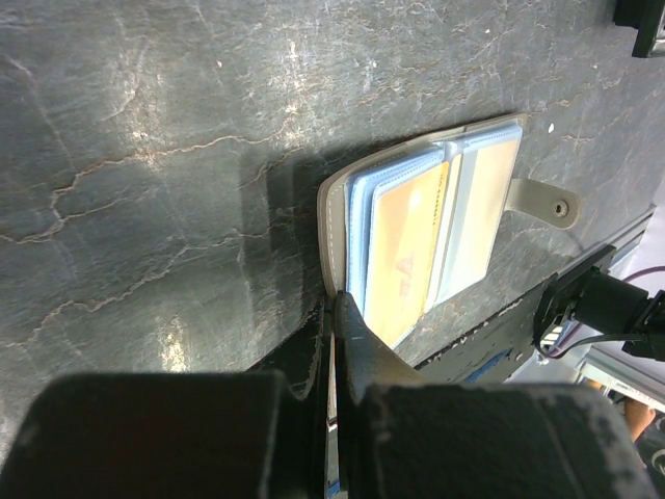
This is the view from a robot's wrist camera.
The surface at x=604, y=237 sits 49.7 centimeters from the camera.
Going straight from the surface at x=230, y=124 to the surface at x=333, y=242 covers 5.3 centimeters.
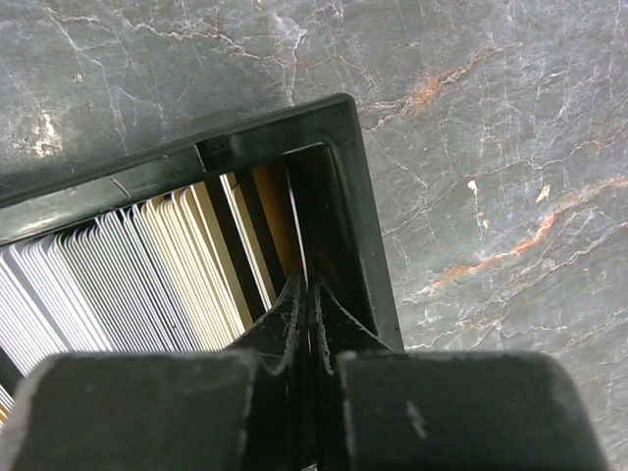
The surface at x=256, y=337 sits 8.6 centimeters from the camera.
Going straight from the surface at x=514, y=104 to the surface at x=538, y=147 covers 2.9 centimeters.
